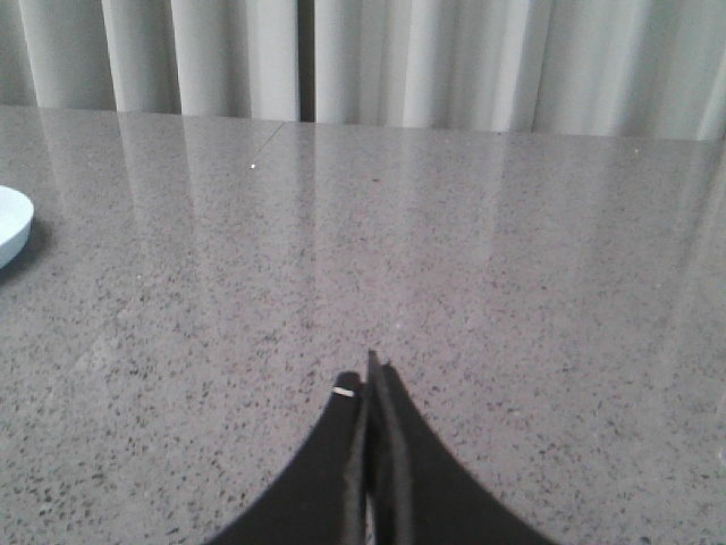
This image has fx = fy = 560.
Query: Which of the spot at pixel (391, 346) and the spot at pixel (344, 261) is the camera farther from?
Result: spot at pixel (344, 261)
Query: What distance is the spot at pixel (93, 263) from the camera at? (Unit: centimetres)
Result: 34.7
Query: Is the spot at pixel (667, 395) nearer to the camera than the spot at pixel (217, 520), or the other way round?
Result: spot at pixel (217, 520)
Query: closer one? the spot at pixel (720, 253) / the spot at pixel (640, 313)
Result: spot at pixel (640, 313)
